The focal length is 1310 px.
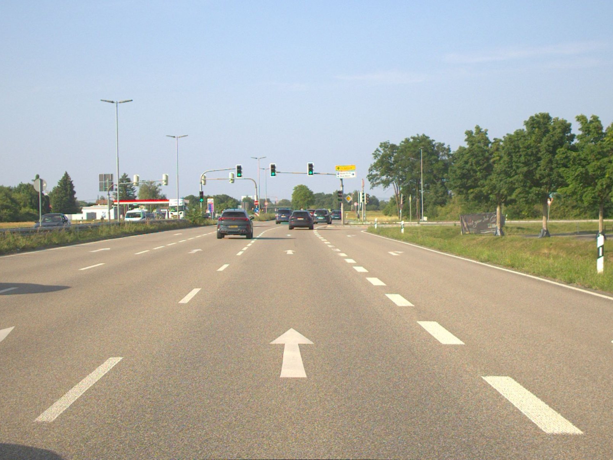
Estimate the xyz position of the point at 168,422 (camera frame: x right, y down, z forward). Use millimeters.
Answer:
(-994, 1368, 9410)

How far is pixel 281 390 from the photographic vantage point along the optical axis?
10.9m

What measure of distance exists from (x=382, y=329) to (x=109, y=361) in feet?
15.3

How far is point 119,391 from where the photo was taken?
10816 millimetres

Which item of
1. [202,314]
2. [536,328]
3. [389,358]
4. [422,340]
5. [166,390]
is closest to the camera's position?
[166,390]

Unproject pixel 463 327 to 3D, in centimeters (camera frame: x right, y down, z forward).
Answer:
(204, 126, 1707)

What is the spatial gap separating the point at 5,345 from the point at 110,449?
254 inches

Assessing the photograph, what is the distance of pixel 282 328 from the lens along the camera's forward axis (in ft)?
54.5

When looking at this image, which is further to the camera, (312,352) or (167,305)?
(167,305)

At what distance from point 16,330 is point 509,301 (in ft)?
30.1

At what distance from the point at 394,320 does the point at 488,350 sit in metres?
3.67

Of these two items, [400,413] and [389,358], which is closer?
[400,413]

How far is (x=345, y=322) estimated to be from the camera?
57.7 feet

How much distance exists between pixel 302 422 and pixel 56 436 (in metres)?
1.74

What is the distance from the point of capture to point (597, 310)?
20.0 meters

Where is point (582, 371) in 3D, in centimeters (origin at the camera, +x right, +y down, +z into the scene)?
(261, 133, 1247)

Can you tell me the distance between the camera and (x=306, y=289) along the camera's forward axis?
24.9 m

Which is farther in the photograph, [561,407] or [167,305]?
[167,305]

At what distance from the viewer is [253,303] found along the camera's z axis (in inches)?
817

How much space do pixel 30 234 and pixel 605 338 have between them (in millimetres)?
33670

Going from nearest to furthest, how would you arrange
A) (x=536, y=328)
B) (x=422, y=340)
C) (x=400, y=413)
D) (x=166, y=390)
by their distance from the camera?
(x=400, y=413)
(x=166, y=390)
(x=422, y=340)
(x=536, y=328)

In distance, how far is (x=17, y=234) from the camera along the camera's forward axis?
148ft

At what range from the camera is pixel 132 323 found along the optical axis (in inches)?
677
